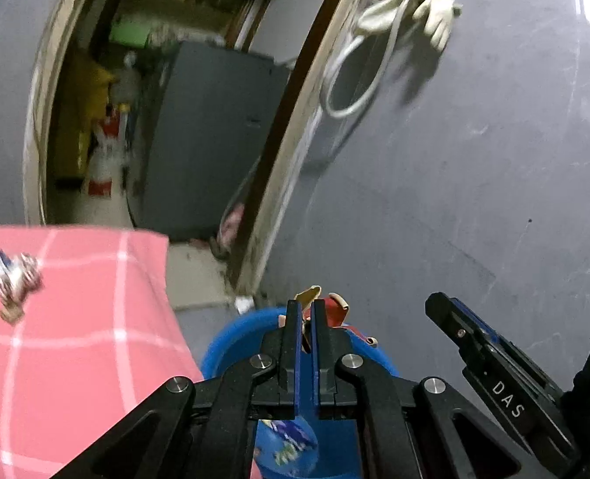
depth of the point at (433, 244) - 22 inches
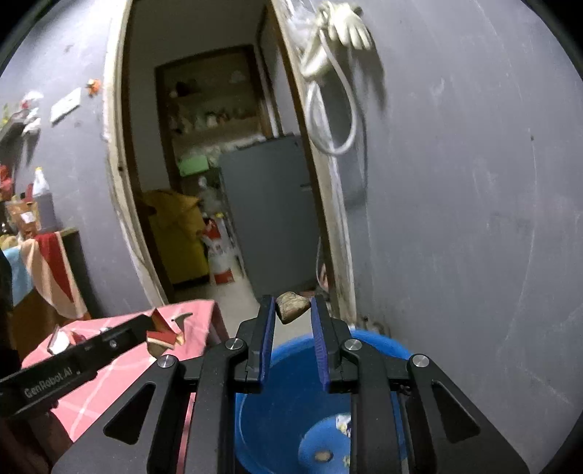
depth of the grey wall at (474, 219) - 14 inches
